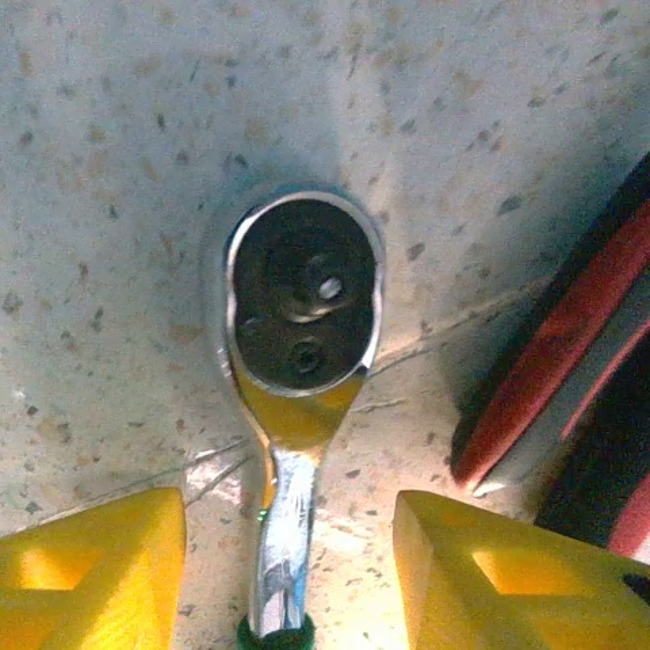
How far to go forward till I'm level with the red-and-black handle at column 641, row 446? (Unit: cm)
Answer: That'd be 0.9 cm.
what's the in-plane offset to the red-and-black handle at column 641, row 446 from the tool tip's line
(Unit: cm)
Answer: 6.5 cm right and 0.9 cm up, then it's aligned.
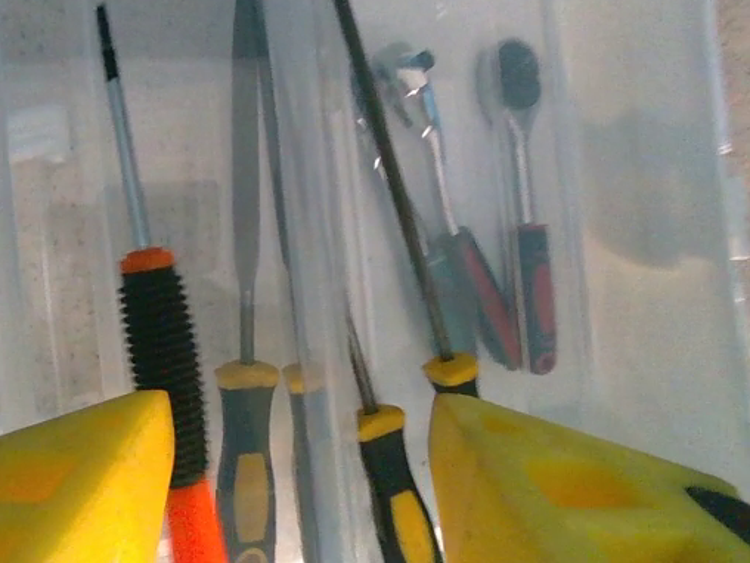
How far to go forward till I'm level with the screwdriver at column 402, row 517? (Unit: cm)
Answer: That'd be 3.7 cm.
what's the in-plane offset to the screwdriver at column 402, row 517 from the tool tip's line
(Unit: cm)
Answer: 2.9 cm right and 7.5 cm down, then it's aligned.
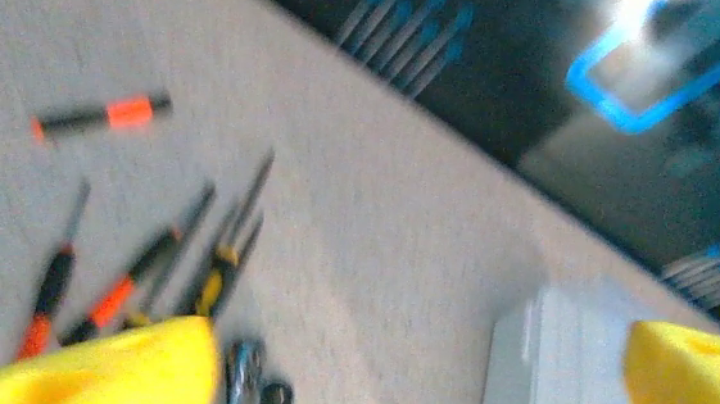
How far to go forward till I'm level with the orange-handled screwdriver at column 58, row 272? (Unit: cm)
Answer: That'd be 16.2 cm.
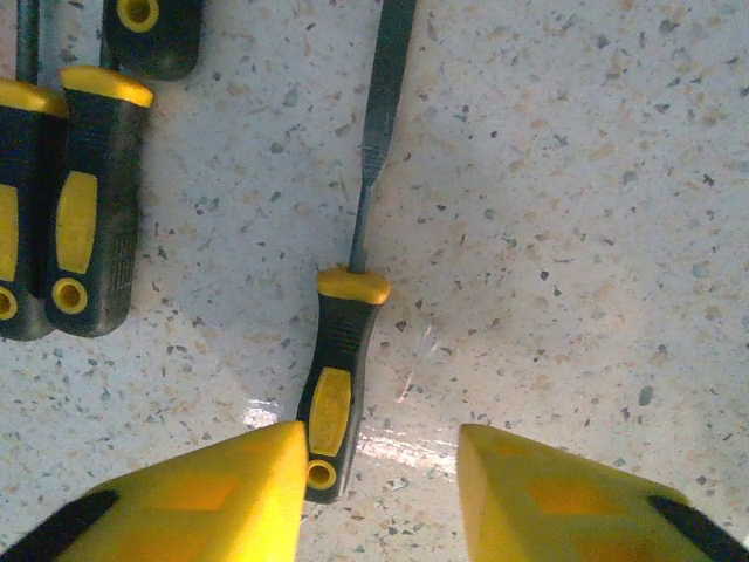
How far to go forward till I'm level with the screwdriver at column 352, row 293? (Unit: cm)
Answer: That'd be 2.5 cm.
